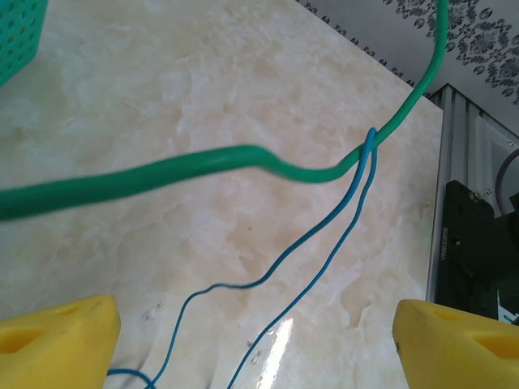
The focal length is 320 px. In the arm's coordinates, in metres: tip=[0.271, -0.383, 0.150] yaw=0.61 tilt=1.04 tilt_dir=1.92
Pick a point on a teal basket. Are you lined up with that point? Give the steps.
Teal basket: pixel (22, 16)
Spot straight below the gripper: (170, 348)
Error right in the image ≈ -0.127 m
Error up in the image ≈ 0.173 m
Image right, in the arm's axes = (cos(yaw), sin(yaw)) = (cos(0.61), sin(0.61)) = (0.820, 0.573)
Image up, in the arm's axes = (-sin(yaw), cos(yaw)) = (-0.573, 0.820)
Move = error right × image right + error up × image up = -0.127 × (0.820, 0.573) + 0.173 × (-0.573, 0.820) = (-0.203, 0.069) m
New position = tip + move = (0.271, -0.383) + (-0.203, 0.069) = (0.068, -0.314) m
Distance to move = √((-0.203)² + 0.069²) = 0.214 m
Lined up (within 0.02 m)? 0.214 ≥ 0.02, so no
